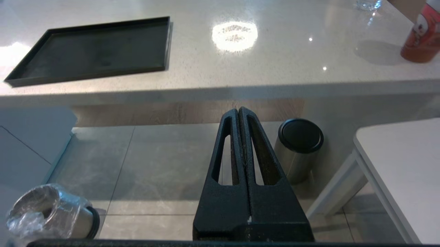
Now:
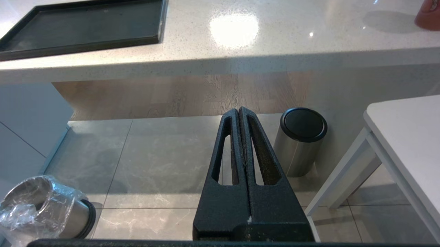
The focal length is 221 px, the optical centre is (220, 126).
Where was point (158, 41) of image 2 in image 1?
[165, 68]
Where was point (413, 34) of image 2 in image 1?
[399, 66]
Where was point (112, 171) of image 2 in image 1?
[115, 177]
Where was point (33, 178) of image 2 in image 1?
[41, 187]
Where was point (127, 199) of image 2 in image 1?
[130, 205]
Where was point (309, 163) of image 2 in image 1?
[306, 172]
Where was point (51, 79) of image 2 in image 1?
[65, 104]
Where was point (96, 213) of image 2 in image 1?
[100, 219]
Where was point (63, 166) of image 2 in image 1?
[68, 172]
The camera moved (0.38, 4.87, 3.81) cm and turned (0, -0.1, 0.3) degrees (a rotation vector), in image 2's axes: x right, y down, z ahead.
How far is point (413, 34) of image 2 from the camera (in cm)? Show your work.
Match in image 1: (399, 66)
Lens distortion: too large to triangulate
Depth by eye ≈ 42.5 cm
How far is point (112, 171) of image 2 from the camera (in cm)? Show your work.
Match in image 1: (115, 177)
Lens distortion: small
With the camera's turn undone = (115, 177) rotated by (0, 0.1, -0.3) degrees = (116, 178)
Disparity in y = 178 − 171 = 7 px, too small to triangulate
Depth by eye ≈ 120.4 cm
